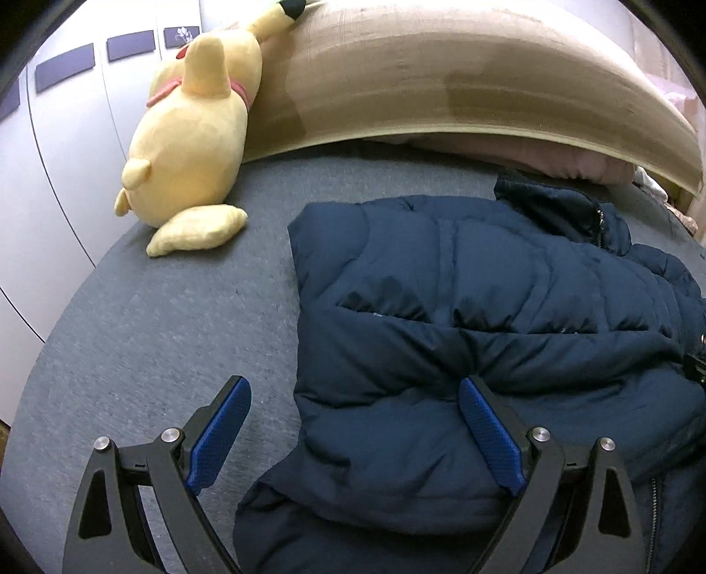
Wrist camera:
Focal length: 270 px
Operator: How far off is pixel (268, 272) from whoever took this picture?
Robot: 20.5 centimetres
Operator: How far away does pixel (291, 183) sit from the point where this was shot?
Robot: 33.1 centimetres
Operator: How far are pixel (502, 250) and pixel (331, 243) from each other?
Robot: 9.7 centimetres
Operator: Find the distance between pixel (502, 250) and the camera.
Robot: 13.4 centimetres
